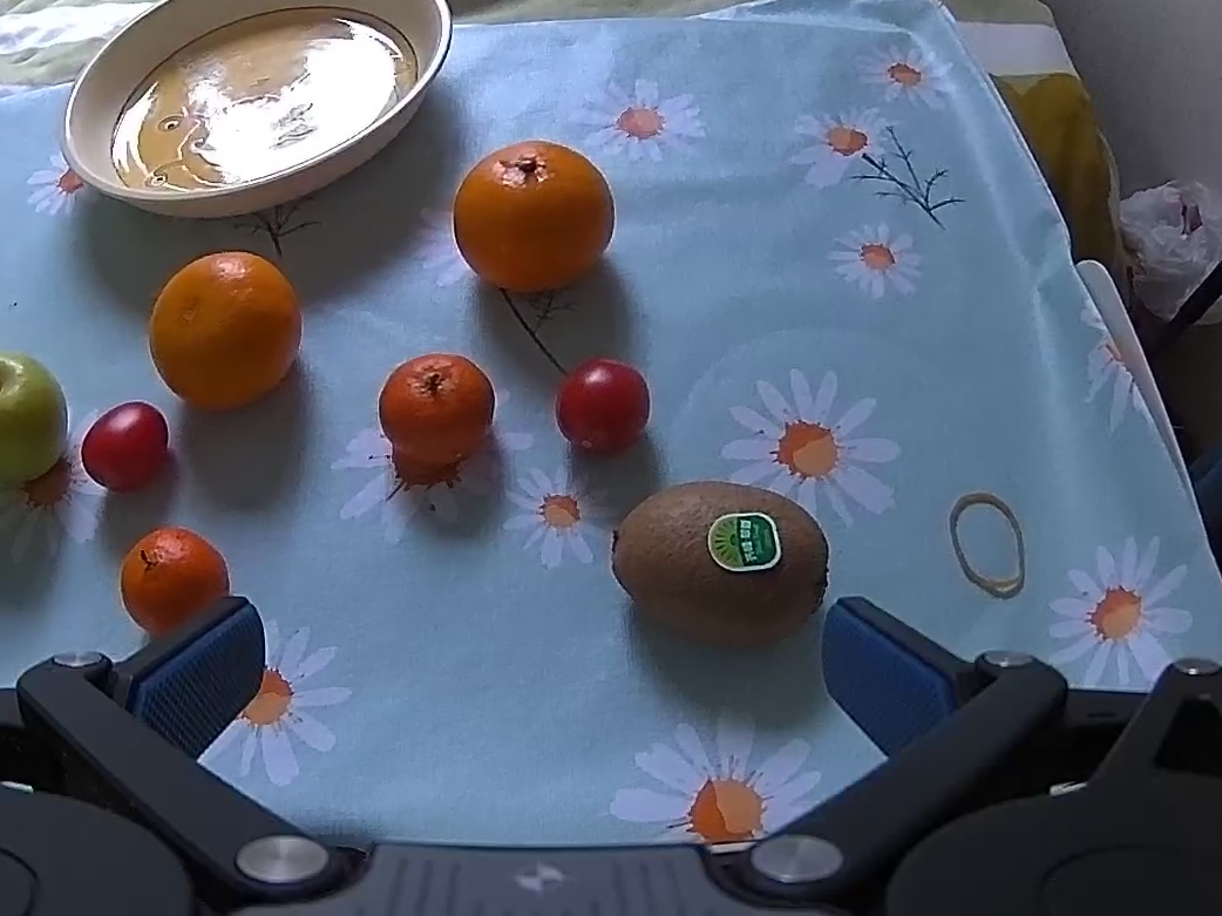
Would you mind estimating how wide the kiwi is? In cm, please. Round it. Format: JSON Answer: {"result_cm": 7}
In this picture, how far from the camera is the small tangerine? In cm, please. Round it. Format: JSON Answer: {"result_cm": 26}
